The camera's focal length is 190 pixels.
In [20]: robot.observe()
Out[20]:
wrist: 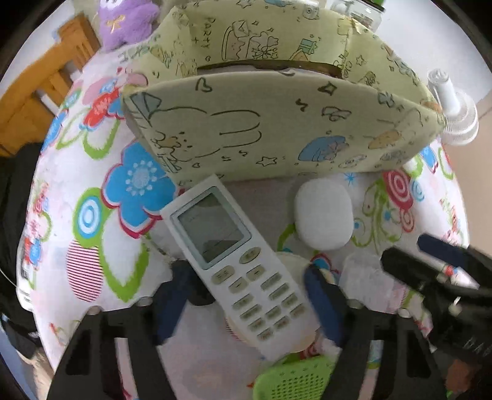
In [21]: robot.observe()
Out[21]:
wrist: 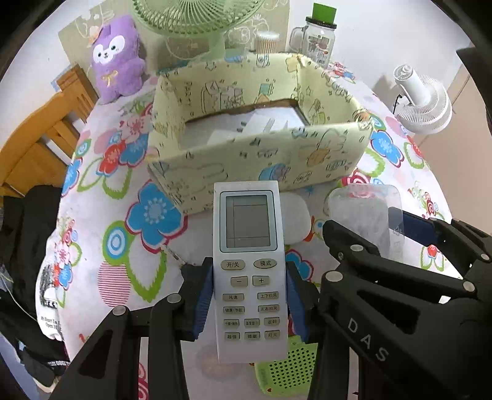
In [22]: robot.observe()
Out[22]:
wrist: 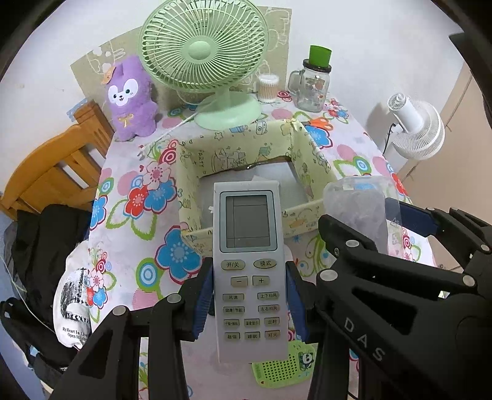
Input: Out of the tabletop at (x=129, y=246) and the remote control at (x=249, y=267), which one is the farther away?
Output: The tabletop.
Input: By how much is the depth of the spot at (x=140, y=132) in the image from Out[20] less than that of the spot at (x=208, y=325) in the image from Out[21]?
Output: 95 mm.
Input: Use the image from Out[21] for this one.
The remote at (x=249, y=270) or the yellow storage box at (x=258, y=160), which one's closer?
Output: The remote.
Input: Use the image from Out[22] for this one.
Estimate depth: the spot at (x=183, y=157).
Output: 260 mm.
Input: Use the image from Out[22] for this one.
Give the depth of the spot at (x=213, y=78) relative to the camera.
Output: 257 mm.
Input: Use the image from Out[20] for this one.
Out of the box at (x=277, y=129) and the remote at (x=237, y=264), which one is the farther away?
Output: The remote.
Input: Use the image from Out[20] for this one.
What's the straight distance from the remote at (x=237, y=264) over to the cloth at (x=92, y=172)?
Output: 172 mm.
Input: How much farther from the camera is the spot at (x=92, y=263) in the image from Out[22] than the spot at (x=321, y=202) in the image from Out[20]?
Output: 139 mm.
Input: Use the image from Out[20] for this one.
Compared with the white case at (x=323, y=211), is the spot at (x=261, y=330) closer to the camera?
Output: Yes.
